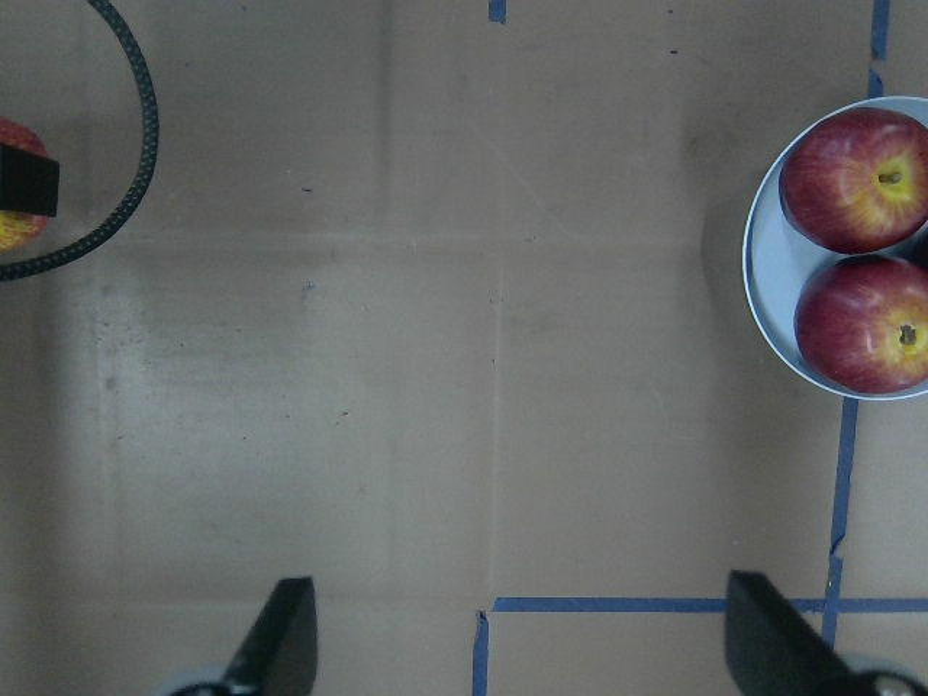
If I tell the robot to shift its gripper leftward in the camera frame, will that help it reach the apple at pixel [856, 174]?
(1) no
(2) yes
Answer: 1
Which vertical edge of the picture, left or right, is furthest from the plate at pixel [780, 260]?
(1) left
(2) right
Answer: 1
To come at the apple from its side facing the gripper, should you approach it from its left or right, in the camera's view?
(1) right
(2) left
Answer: 2
